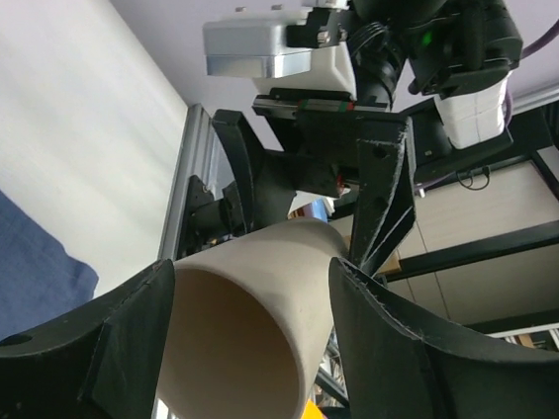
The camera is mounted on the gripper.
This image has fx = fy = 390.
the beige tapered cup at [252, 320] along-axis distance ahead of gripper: 0.6 in
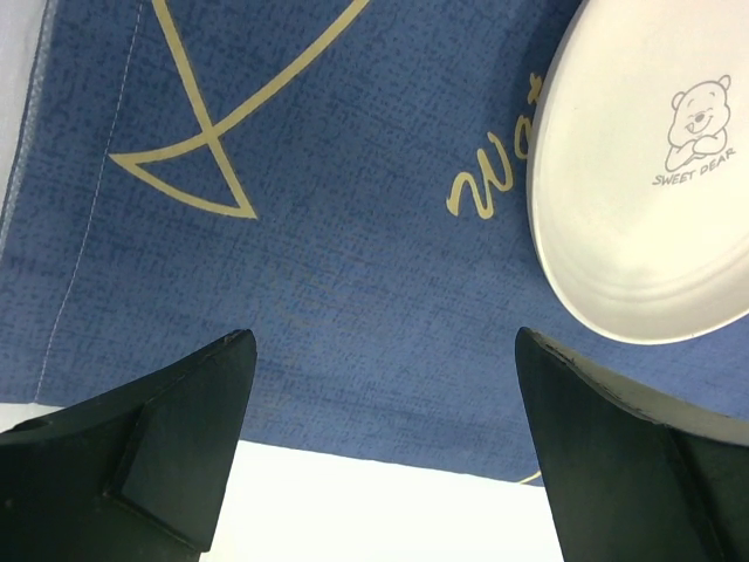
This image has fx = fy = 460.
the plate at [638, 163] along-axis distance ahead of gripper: 3.5 in
